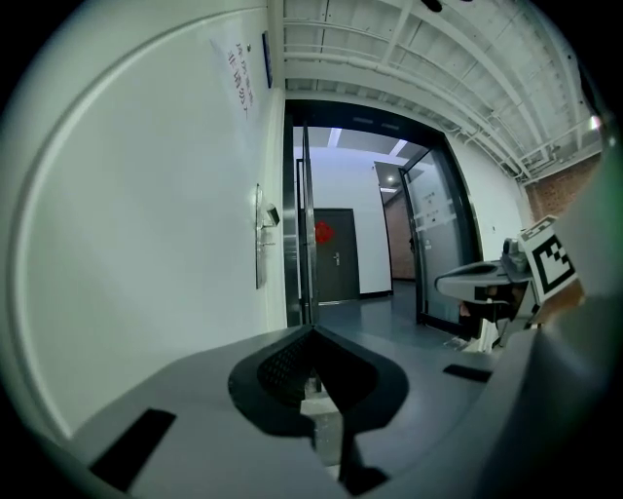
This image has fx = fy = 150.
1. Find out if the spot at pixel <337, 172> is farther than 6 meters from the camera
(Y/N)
N
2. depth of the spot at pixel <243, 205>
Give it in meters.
roughly 0.335 meters
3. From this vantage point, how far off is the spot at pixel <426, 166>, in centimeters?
roughly 138.7 centimeters
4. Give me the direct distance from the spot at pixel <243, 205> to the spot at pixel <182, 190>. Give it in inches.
roughly 8.6 inches
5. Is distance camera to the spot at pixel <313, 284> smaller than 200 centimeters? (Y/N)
Y
